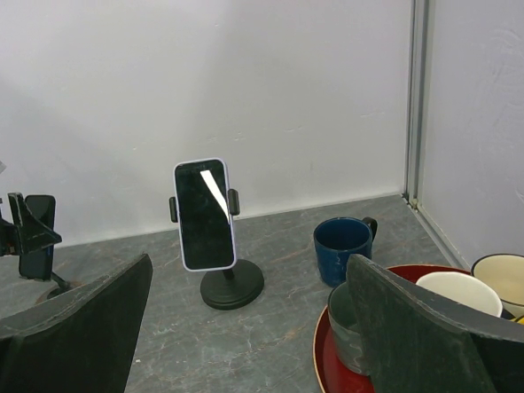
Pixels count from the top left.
Which direction, left or right, do you sweep the phone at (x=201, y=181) to get it farther from the gripper, as the camera sees it?
A. left
B. right
A.
Would you disagree or agree that, from the camera's view, the phone is not on the gripper's left?
A. agree
B. disagree
B.
